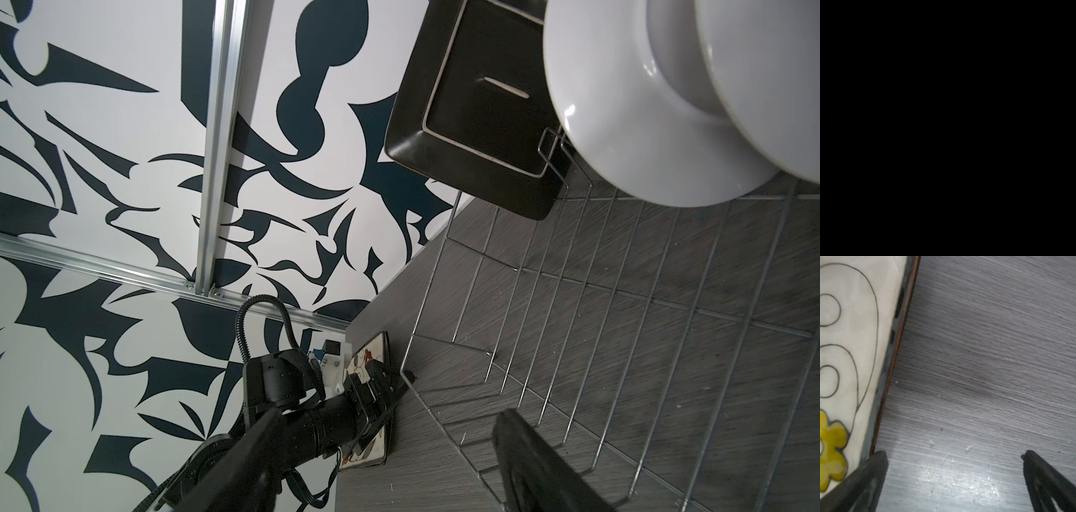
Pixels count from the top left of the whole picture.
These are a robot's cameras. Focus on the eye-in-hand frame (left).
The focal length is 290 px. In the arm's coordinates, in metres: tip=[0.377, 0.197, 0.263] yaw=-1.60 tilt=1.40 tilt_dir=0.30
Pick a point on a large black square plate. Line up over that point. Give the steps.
Large black square plate: at (479, 101)
Where the gripper would land: (727, 472)
Error right in the image ≈ 0.033 m (as if seen from straight overhead; perspective puts the point's pixel left of the landing spot)
Error up in the image ≈ 0.284 m
Image right, in the arm's axes = (cos(yaw), sin(yaw)) = (cos(-1.60), sin(-1.60)) = (-0.029, -1.000)
Image up, in the arm's axes = (-sin(yaw), cos(yaw)) = (1.000, -0.029)
Move = error right * image right + error up * image up = 0.033 * (-0.029, -1.000) + 0.284 * (1.000, -0.029) = (0.283, -0.041) m
Target = tip + move = (0.377, 0.197) + (0.283, -0.041) = (0.660, 0.156) m
Length of the move = sqrt(0.283^2 + (-0.041)^2) = 0.286 m
Already lined up (within 0.02 m)? 0.286 >= 0.02, so no
